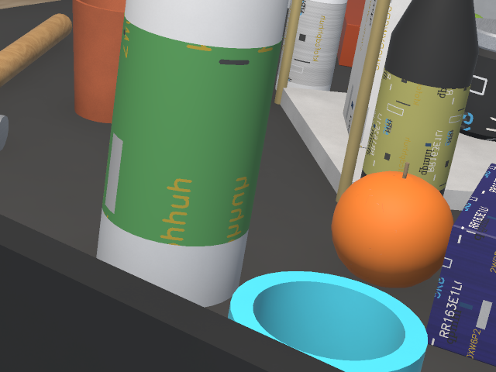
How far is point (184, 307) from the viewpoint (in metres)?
0.386

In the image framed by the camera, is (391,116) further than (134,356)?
Yes

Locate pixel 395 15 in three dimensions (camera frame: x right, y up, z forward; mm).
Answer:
(115, 133, 818)

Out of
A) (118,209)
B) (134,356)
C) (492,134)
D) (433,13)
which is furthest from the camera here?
(492,134)

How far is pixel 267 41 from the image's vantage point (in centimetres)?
55.7

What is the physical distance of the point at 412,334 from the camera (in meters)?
0.514

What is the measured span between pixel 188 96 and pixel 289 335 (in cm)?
13.8

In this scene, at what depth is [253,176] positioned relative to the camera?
23.41 inches

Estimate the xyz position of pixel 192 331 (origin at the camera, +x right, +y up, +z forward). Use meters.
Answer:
(-0.020, -0.051, 0.371)

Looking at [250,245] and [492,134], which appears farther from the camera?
[492,134]

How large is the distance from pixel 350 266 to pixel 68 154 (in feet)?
0.830

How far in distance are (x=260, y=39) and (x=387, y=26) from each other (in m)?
0.292

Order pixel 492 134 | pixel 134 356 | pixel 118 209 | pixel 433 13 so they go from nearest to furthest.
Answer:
pixel 134 356 < pixel 118 209 < pixel 433 13 < pixel 492 134

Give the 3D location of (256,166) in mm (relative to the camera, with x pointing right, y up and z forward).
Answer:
(5, 11, 596)

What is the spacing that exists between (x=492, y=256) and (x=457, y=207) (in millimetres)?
236

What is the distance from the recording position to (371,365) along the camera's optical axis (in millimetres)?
481

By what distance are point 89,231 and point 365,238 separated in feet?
0.582

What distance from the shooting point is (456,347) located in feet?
1.968

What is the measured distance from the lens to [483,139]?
933mm

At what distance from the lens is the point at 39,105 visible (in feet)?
2.892

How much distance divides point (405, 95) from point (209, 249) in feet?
0.629

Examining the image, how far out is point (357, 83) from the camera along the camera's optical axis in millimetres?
874

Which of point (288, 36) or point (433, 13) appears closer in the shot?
point (433, 13)
